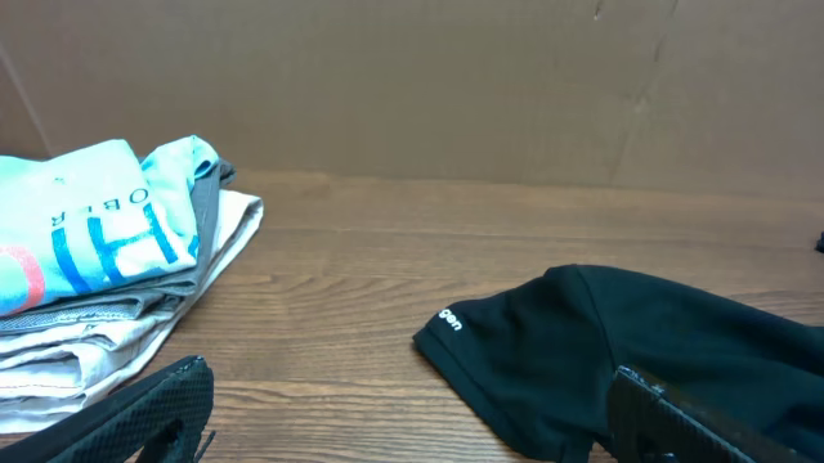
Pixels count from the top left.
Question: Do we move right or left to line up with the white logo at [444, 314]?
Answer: right

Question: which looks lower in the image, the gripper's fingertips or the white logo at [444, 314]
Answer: the gripper's fingertips

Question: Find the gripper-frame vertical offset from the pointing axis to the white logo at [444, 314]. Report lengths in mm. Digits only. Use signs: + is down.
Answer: 134

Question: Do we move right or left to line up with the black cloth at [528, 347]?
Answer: right

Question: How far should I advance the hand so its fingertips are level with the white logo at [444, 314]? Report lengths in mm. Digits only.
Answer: 201

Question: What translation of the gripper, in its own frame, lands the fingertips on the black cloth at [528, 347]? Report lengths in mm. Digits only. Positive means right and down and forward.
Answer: [83, 135, 163]

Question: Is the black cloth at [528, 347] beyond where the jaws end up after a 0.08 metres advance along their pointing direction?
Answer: yes

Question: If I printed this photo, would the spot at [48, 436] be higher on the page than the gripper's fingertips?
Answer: no

